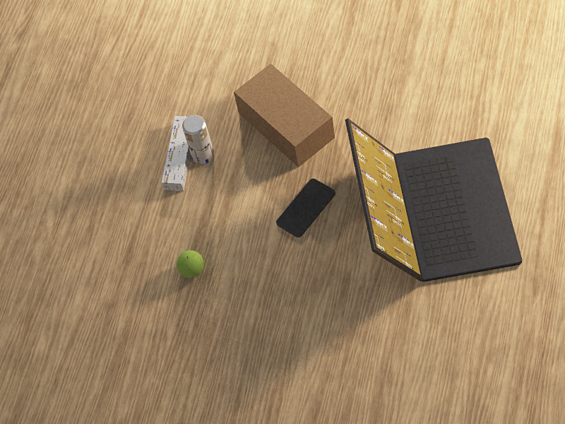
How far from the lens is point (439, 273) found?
2755 millimetres

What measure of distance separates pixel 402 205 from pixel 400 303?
224mm

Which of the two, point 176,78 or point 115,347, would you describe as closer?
point 115,347

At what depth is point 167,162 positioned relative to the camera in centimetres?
294.4

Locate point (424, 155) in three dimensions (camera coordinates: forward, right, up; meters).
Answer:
(2.907, 0.321, 0.129)

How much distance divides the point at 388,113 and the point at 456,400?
28.48 inches

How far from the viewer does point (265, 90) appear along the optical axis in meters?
2.949

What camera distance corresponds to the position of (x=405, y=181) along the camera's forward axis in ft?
9.443

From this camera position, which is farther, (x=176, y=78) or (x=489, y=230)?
(x=176, y=78)

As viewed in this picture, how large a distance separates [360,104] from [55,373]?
0.935 m

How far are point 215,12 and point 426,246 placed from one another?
85.0cm

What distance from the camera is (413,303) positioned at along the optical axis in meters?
2.740

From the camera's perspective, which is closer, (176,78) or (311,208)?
(311,208)

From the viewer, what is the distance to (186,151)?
295.4 cm

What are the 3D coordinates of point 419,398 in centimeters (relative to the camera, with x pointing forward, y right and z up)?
(263.3, 28.2, -38.3)

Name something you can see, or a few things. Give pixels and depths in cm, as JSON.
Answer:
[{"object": "box", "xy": [176, 158], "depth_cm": 294.7}]

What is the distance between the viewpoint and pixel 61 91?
10.231ft

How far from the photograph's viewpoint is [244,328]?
9.030 feet
